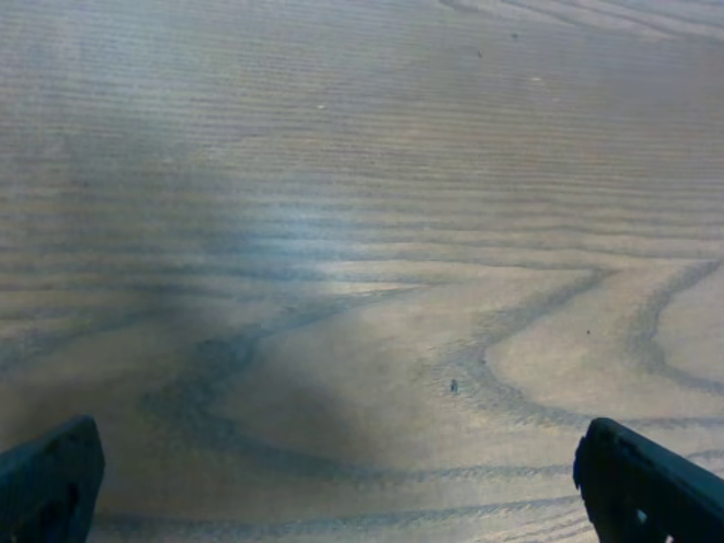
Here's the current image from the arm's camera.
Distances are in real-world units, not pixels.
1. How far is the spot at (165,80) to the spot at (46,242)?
8.9 cm
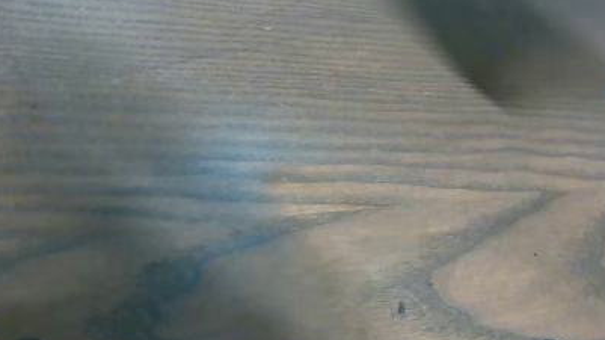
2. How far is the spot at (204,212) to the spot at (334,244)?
5.3 cm
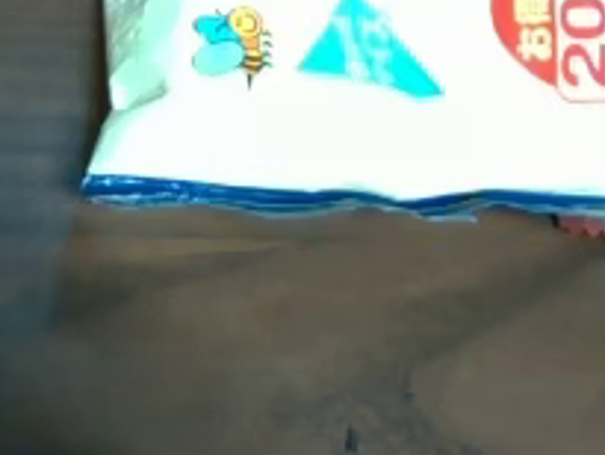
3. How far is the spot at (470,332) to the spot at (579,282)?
3.6 cm
